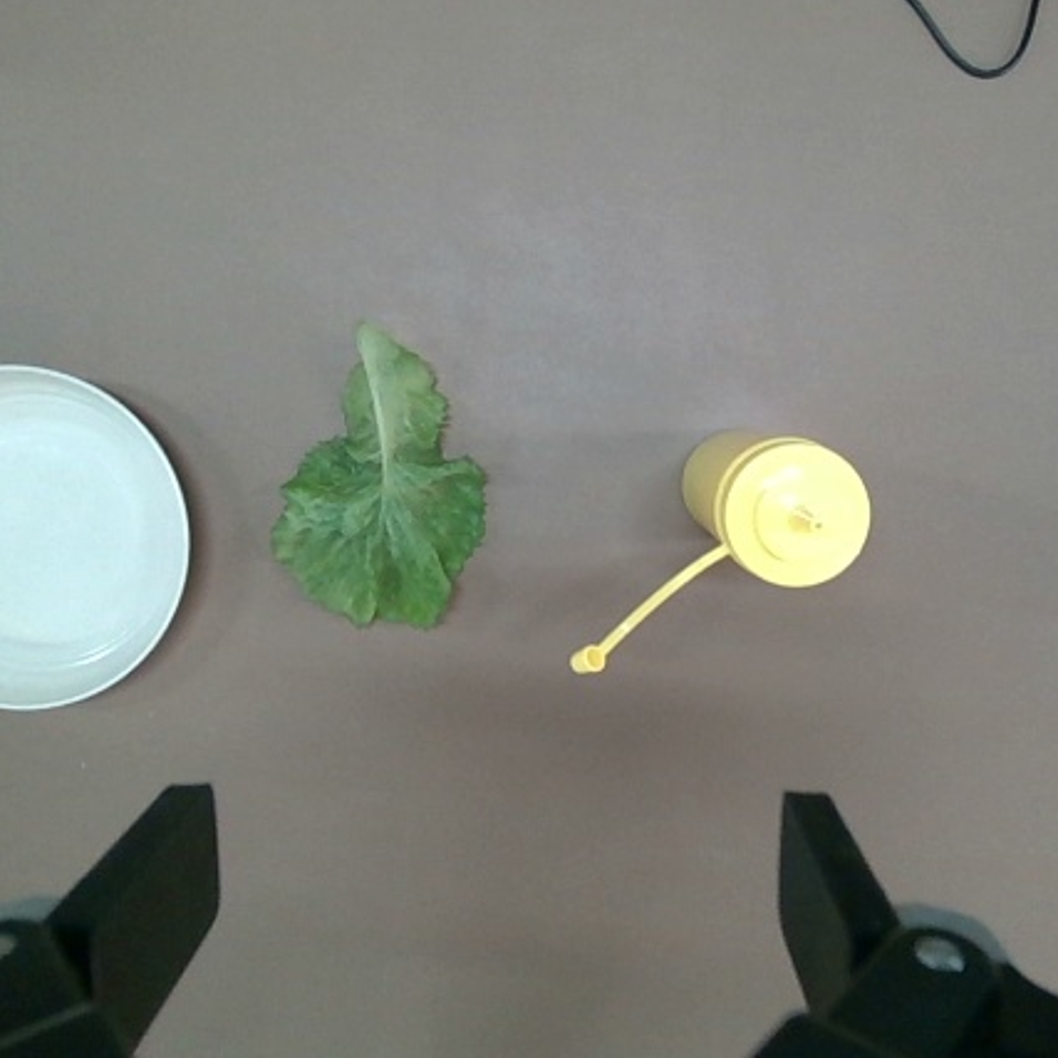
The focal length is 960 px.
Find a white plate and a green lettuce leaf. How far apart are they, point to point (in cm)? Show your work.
White plate: at (16, 526), depth ~ 56.1 cm
Green lettuce leaf: at (380, 526), depth ~ 54.9 cm
Difference across the image ~ 21.8 cm
Depth difference = 56.1 - 54.9 = 1.2 cm
Distance = sqrt(difference across the image**2 + depth difference**2) = sqrt(21.8**2 + 1.2**2) = 21.8 cm
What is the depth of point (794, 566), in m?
0.403
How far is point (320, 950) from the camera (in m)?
0.583
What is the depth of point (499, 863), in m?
0.579
